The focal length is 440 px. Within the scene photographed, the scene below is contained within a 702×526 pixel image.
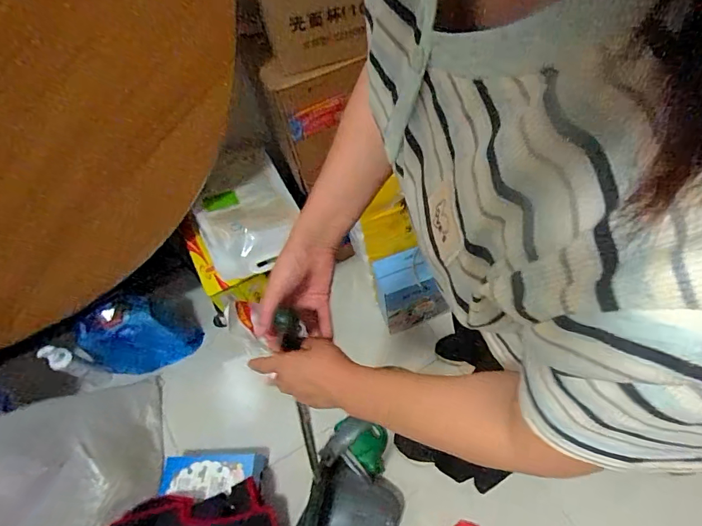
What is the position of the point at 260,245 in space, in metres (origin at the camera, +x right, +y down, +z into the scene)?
(-0.216, -0.039, 1.120)

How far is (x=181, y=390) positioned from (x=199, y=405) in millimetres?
75

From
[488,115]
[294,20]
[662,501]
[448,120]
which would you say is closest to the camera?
[488,115]

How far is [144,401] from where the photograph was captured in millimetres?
1335

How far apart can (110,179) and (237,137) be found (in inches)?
14.05

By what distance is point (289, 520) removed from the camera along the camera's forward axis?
1.109 meters

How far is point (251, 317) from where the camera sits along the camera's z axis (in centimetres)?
108.8

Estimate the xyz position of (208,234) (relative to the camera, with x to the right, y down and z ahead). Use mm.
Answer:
(-332, -65, 1103)

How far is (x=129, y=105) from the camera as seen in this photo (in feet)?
3.025

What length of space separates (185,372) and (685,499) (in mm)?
1442

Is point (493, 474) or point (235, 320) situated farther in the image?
point (235, 320)

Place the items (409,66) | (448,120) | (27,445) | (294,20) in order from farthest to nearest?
(27,445)
(294,20)
(409,66)
(448,120)

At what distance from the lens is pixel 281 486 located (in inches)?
44.97

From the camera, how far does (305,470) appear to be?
1197mm

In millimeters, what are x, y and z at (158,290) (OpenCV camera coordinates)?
(-509, 78, 1251)

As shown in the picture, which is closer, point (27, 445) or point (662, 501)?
point (662, 501)

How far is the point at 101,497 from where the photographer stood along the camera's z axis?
1.230 m

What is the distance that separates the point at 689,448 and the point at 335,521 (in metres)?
1.061

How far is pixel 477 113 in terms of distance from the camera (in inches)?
8.07

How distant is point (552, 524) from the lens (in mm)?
983

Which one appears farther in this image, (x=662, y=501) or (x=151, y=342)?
(x=151, y=342)

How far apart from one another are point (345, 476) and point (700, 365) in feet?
3.711

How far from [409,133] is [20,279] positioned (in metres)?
0.820
